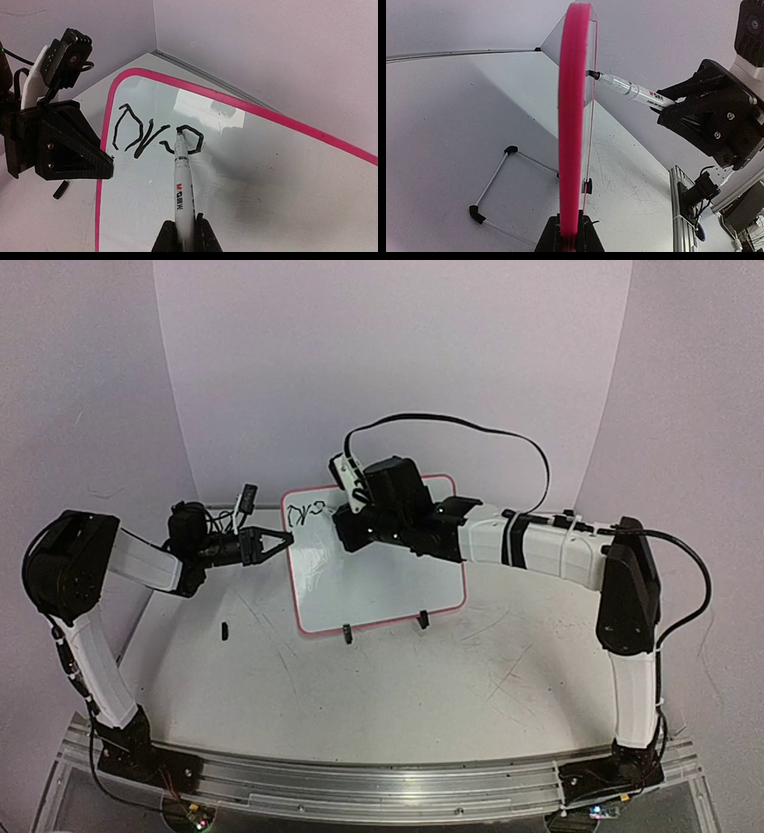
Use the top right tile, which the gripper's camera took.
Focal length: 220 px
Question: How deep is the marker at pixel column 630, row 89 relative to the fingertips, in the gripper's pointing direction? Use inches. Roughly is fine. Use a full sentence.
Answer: In the pointing direction, the distance still to close between the jaws and the marker at pixel column 630, row 89 is 2 inches.

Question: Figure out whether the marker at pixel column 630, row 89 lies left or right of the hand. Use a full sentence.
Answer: With respect to the fingers, the marker at pixel column 630, row 89 is located on the right.

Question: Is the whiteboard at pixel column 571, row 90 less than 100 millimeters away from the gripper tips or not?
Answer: Yep

